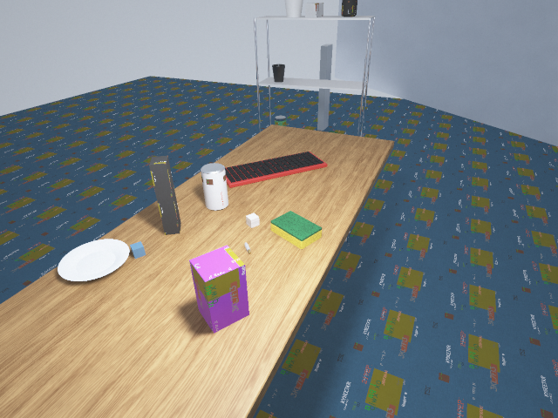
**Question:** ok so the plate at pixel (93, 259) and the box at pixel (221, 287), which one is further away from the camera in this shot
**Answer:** The plate.

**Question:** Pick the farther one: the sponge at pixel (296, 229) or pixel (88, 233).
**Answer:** Pixel (88, 233).

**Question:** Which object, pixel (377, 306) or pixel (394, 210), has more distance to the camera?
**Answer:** Pixel (394, 210).

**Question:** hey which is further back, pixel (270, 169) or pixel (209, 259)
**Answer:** Pixel (270, 169).

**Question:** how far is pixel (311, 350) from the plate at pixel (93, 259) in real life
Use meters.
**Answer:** Around 0.95m.

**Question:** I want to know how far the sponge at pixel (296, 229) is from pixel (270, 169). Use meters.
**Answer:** Around 0.39m.

